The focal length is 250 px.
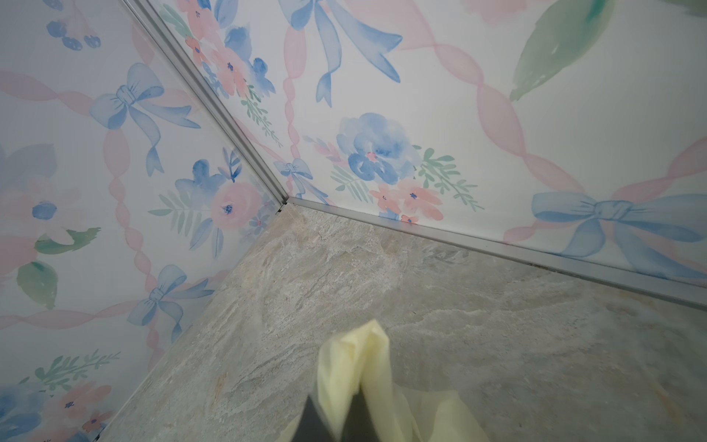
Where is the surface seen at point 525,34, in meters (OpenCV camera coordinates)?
(0.172, -0.159, 0.226)

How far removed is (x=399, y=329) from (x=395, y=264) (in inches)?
4.31

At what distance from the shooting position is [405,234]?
48.2 centimetres

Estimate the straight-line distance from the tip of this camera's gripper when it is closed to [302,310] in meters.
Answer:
0.403

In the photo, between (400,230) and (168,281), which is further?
(168,281)

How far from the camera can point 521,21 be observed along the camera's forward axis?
223mm

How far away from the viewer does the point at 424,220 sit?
48.3 centimetres

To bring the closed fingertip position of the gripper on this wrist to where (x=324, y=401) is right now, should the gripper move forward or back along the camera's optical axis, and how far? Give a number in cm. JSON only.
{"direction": "back", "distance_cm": 2.8}

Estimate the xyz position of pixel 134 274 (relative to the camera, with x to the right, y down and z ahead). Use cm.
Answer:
(-44.9, 11.0, 54.7)

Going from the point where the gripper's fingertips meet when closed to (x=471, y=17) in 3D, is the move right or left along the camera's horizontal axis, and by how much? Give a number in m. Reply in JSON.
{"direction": "right", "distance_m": 0.129}

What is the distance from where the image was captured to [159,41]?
0.498 meters

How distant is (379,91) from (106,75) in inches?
20.22

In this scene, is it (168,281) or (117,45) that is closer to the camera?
(117,45)

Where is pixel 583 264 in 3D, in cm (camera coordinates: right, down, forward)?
(34.2, 5.6, 34.4)

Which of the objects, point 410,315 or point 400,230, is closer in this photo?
point 410,315

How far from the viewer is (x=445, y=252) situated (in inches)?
16.68

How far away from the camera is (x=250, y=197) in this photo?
72.3 centimetres

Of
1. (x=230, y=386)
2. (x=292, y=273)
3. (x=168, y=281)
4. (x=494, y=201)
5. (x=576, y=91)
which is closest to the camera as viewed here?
(x=576, y=91)

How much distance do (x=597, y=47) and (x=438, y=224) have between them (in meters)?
0.297

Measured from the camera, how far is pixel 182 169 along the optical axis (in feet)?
1.916

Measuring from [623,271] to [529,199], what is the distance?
0.146 metres

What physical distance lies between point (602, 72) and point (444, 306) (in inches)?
11.55

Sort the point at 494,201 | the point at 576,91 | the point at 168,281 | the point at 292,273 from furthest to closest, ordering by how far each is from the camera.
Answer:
the point at 168,281 > the point at 292,273 > the point at 494,201 > the point at 576,91

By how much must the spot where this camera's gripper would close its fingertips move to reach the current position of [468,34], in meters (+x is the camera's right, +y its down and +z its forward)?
(0.131, -0.227, 0.155)

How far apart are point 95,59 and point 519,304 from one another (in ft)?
2.591

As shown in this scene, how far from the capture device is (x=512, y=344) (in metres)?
0.306

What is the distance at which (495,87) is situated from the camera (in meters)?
0.267
